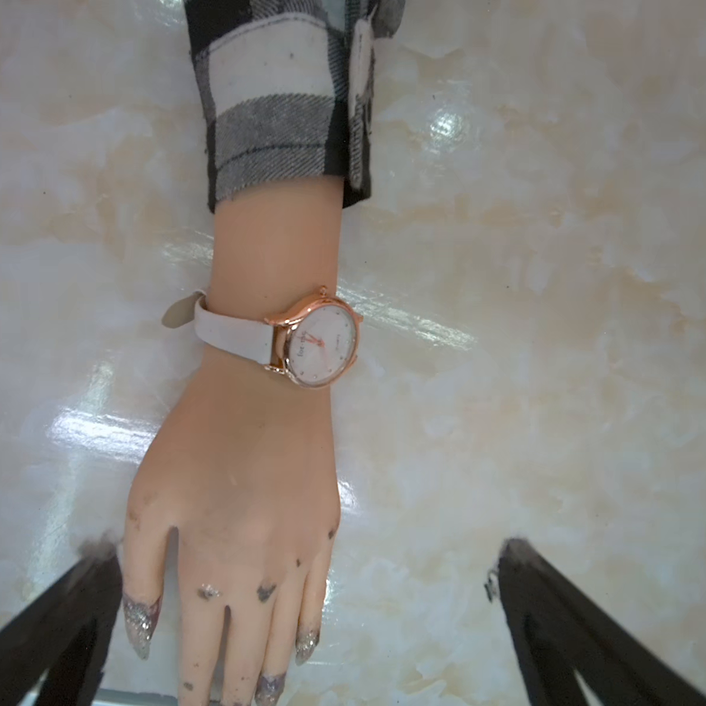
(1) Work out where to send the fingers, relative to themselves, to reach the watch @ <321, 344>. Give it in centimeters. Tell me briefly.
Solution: You'd move 0.6 centimeters right, 3.4 centimeters up and 4.9 centimeters forward.
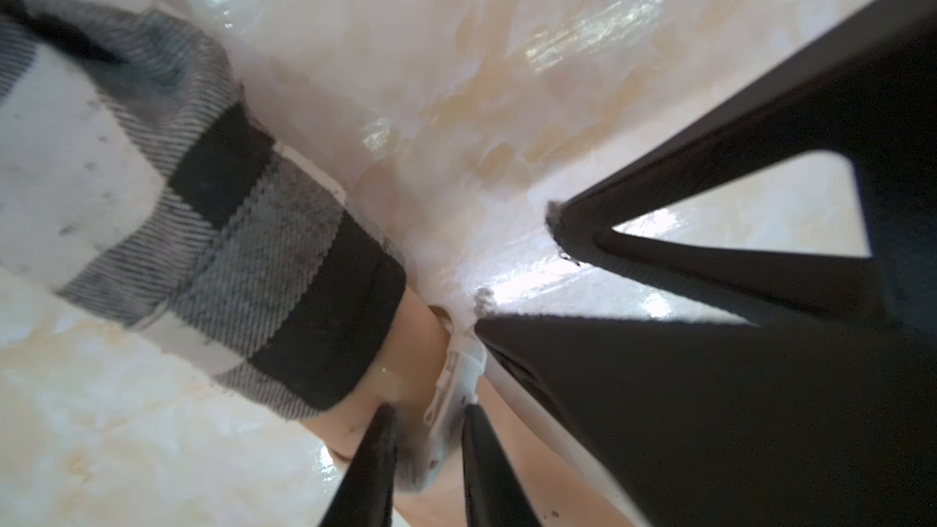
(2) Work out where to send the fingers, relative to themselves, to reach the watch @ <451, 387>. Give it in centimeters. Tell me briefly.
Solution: You'd move 0.5 centimeters right, 0.1 centimeters up and 0.9 centimeters forward.
